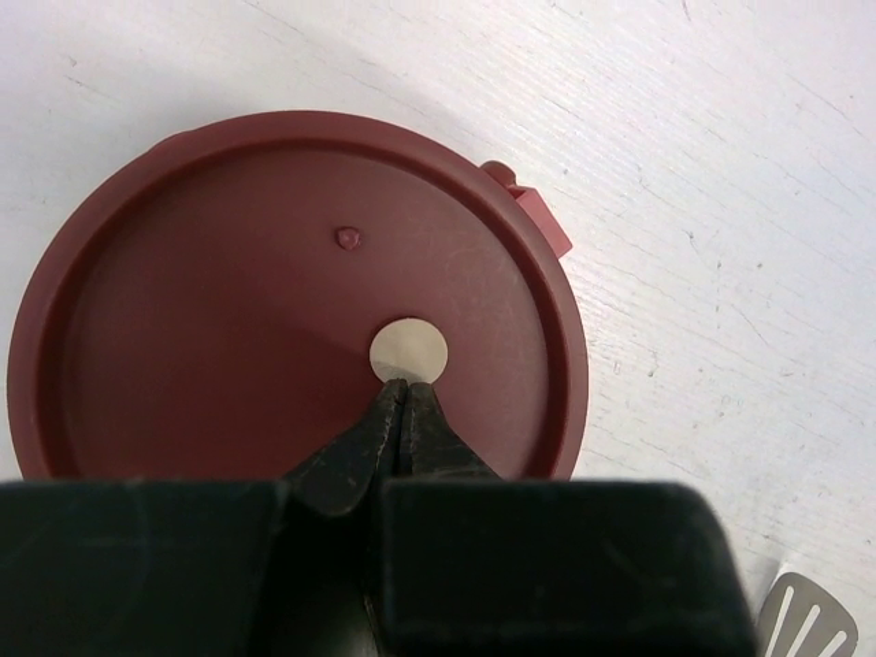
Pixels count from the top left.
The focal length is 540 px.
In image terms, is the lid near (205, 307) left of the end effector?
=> Yes
